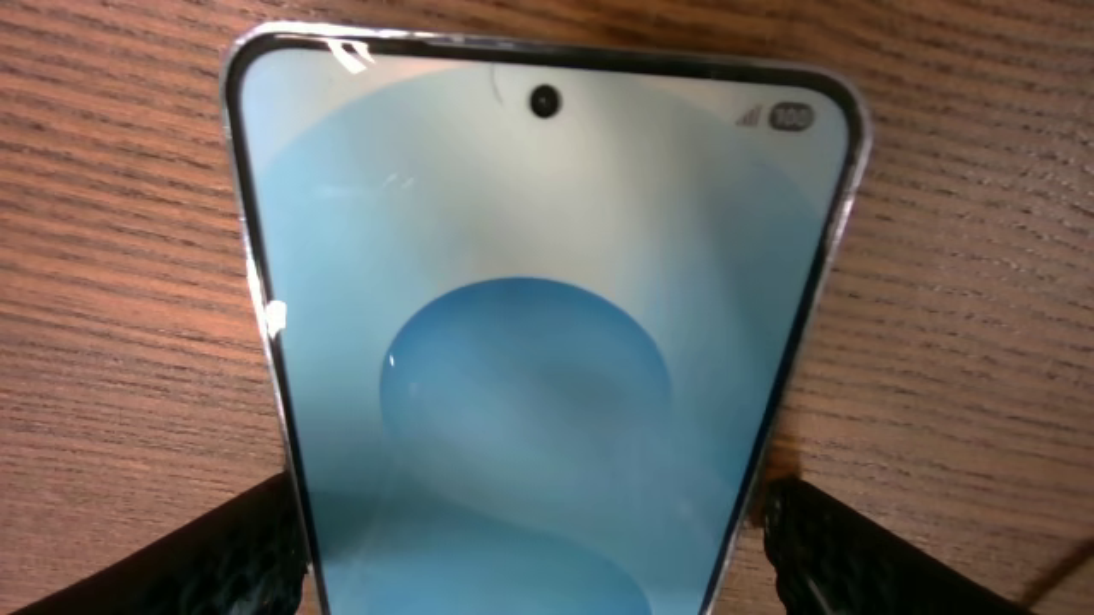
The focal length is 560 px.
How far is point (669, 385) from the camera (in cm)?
7.6
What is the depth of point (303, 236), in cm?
6.5
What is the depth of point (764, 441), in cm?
8.3
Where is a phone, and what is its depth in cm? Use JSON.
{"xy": [544, 214], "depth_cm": 6.4}
